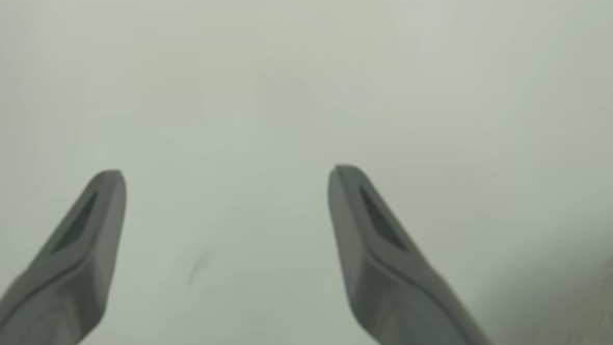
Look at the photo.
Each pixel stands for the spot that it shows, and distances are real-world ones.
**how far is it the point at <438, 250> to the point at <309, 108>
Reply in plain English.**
About 5.6 inches apart.

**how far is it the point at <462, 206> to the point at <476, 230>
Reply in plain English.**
About 0.9 inches apart.

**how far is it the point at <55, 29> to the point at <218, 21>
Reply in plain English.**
About 4.8 inches apart.

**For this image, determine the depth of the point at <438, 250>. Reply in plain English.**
The depth is 15.6 inches.

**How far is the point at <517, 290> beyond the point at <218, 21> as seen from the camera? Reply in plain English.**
Estimated 3.0 inches.

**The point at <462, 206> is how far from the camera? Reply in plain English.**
Looks like 14.8 inches.

